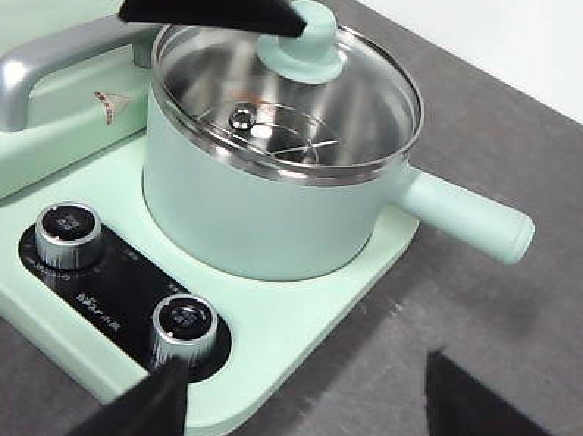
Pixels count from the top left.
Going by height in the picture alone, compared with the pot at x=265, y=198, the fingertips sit lower.
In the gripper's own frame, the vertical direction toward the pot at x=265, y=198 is down.
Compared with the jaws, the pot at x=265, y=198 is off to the left.
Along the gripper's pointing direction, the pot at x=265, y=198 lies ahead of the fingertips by 217 mm.
